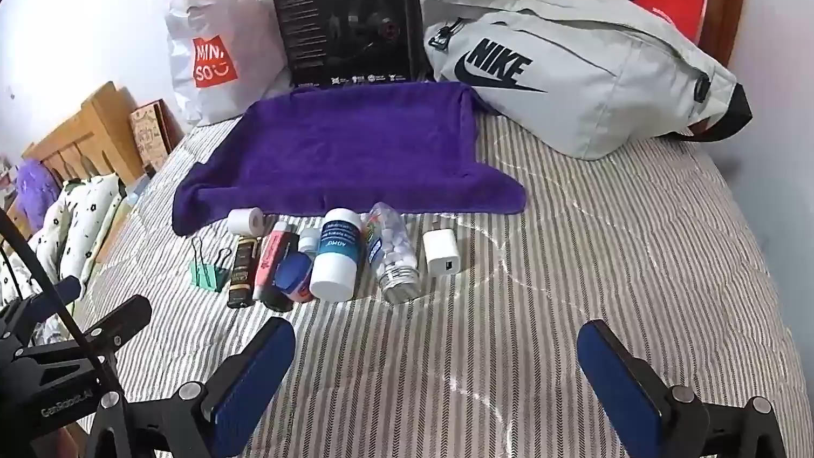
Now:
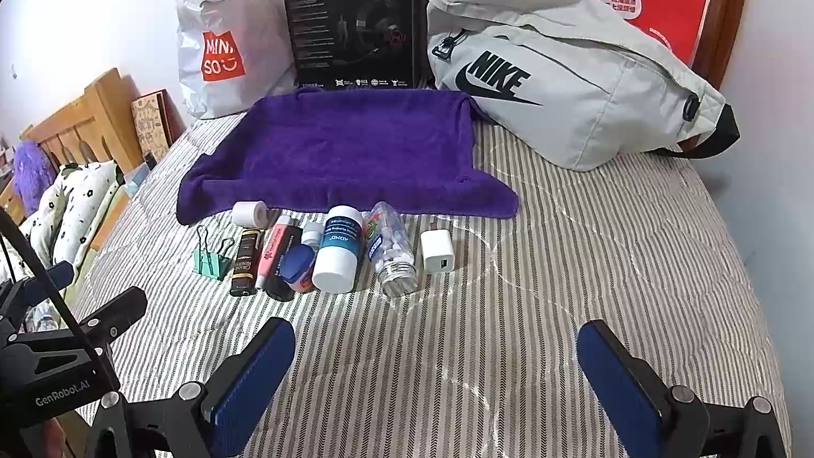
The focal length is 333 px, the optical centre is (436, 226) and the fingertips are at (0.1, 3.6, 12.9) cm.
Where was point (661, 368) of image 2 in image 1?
[683, 366]
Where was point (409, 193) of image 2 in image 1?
[408, 192]
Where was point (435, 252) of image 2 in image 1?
[439, 254]
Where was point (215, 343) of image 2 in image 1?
[214, 357]
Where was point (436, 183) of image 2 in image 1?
[436, 180]
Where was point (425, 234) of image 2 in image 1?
[428, 235]
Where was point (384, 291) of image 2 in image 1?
[387, 297]
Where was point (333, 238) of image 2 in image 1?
[330, 243]
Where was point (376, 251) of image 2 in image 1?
[376, 255]
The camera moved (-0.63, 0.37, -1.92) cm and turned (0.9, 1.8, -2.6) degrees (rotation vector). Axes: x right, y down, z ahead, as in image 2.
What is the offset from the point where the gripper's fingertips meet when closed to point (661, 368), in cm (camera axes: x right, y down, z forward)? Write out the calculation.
Match in image 1: (683, 366)
Lens distortion: too large to triangulate
Estimated depth ≈ 22.3 cm
Right of the camera ≈ 19.7 cm
Down from the camera ≈ 12.5 cm
From the fingertips = (right, down, depth) - fingertips = (19.7, 12.5, 22.3) - (0.1, 3.6, 12.9) = (19.6, 8.9, 9.4) cm
If I closed now, would that point be between the fingertips? no
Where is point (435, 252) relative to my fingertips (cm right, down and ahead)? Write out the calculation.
Match in image 1: (439, 254)
Lens distortion: small
Corrected for the turn = (439, 254) rotated by (-0.9, -1.8, 2.6) degrees = (427, 259)
Shift in x = 427 - 435 = -8 px, too small to triangulate
Estimated depth ≈ 27.9 cm
Right of the camera = (x - centre x) × depth / focal length = (435 - 436) × 27.9 / 333 = -0.1 cm
Down from the camera = (y - centre y) × depth / focal length = (252 - 226) × 27.9 / 333 = 2.2 cm
From the fingertips = (right, down, depth) - fingertips = (-0.1, 2.2, 27.9) - (0.1, 3.6, 12.9) = (-0.2, -1.4, 15.0) cm
If I closed now, would that point be between the fingertips? no
